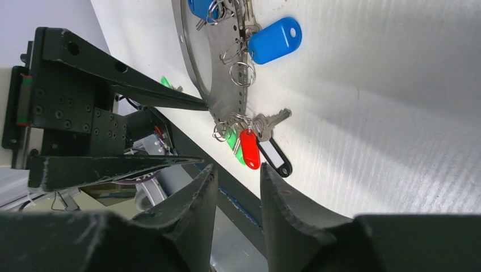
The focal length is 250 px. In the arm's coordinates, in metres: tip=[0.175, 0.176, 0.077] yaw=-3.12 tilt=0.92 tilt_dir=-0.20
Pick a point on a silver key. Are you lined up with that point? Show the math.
Silver key: at (269, 121)
Spot straight below the gripper: (309, 126)
Error right in the picture ~ -0.039 m
Error up in the picture ~ -0.017 m (as if seen from straight overhead; perspective puts the point's pixel above the landing spot)
Picture right, in the arm's axes = (cos(yaw), sin(yaw)) = (cos(-3.12), sin(-3.12)) = (-1.000, -0.022)
Picture up, in the arm's axes = (-sin(yaw), cos(yaw)) = (0.022, -1.000)
Move = error right * picture right + error up * picture up = -0.039 * (-1.000, -0.022) + (-0.017) * (0.022, -1.000) = (0.039, 0.018) m
Goal = tip + move = (0.175, 0.176) + (0.039, 0.018) = (0.214, 0.194) m
Distance to move = sqrt(0.039**2 + 0.018**2) = 0.043 m
Lined up (within 0.02 m)? 0.043 >= 0.02, so no
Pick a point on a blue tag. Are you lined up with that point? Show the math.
Blue tag: at (274, 42)
Spot straight below the gripper: (309, 126)
Error right in the picture ~ -0.036 m
Error up in the picture ~ 0.053 m
Picture right, in the arm's axes = (cos(yaw), sin(yaw)) = (cos(-3.12), sin(-3.12)) = (-1.000, -0.022)
Picture up, in the arm's axes = (-sin(yaw), cos(yaw)) = (0.022, -1.000)
Move = error right * picture right + error up * picture up = -0.036 * (-1.000, -0.022) + 0.053 * (0.022, -1.000) = (0.037, -0.052) m
Goal = tip + move = (0.175, 0.176) + (0.037, -0.052) = (0.212, 0.124) m
Distance to move = sqrt(0.037**2 + (-0.052)**2) = 0.064 m
Lined up (within 0.02 m)? 0.064 >= 0.02, so no
